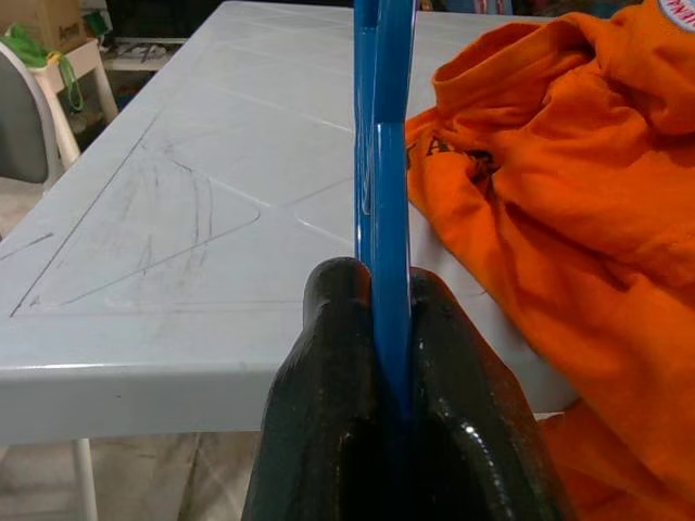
Query: ok so pixel (538, 258) and pixel (540, 56), which one is further away from the camera in this shot
Result: pixel (540, 56)
Query: Would you say pixel (211, 203) lies more than 59 cm from where the camera is? Reply YES or NO.
Result: NO.
Query: Which of pixel (52, 313) and pixel (317, 322) is at the greater distance from the camera?
Result: pixel (52, 313)
Query: Determine whether pixel (48, 111) or pixel (128, 262) is closer to the camera.
Result: pixel (128, 262)
Query: How much distance lies between pixel (52, 313) and pixel (540, 56), point to point? In cm, please.
Result: 26.9
Query: Quick check: how far is pixel (128, 262) from pixel (211, 203)? In cm, please.
Result: 5.8
Query: Let me check the distance from pixel (538, 258) to pixel (317, 322). In cm, please.
Result: 14.2
